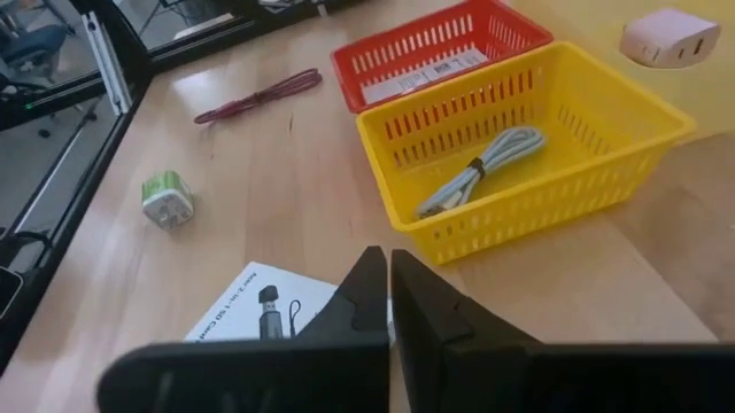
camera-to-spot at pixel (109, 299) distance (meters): 0.285
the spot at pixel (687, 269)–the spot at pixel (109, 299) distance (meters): 0.376
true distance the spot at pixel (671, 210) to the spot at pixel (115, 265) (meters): 0.400
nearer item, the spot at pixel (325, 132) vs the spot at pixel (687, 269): spot at pixel (687, 269)
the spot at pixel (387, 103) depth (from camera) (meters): 0.259
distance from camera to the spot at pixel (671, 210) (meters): 0.212
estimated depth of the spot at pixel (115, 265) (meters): 0.311
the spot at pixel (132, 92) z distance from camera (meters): 0.556
